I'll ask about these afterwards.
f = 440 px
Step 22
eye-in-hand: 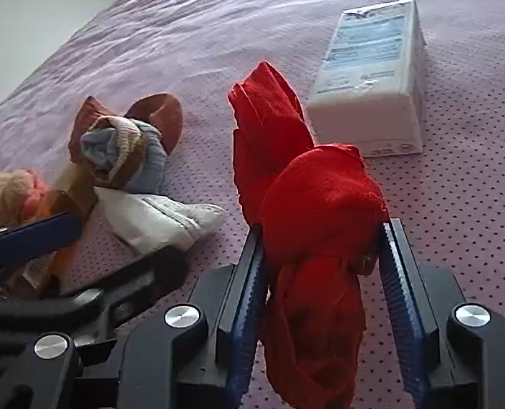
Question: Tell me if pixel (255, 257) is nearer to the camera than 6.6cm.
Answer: No.

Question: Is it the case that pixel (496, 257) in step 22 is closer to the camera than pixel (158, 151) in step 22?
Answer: Yes.

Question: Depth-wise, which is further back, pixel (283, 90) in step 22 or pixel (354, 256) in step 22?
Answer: Pixel (283, 90) in step 22.

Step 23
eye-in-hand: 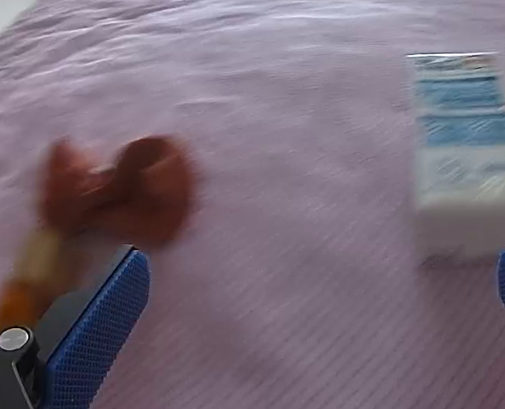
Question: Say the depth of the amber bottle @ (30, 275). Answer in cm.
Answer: About 19.9cm.

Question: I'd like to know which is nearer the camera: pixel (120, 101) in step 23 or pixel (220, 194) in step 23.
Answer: Pixel (220, 194) in step 23.

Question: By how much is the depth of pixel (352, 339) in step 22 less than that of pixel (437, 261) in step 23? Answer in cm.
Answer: 6.9cm.

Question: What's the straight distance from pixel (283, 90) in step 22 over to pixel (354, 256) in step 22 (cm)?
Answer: About 6.3cm.

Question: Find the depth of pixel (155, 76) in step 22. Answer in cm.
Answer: About 42.6cm.

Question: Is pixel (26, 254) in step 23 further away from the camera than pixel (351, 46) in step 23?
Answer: No.

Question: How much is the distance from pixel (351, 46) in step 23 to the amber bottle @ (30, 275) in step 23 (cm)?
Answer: About 26.9cm.

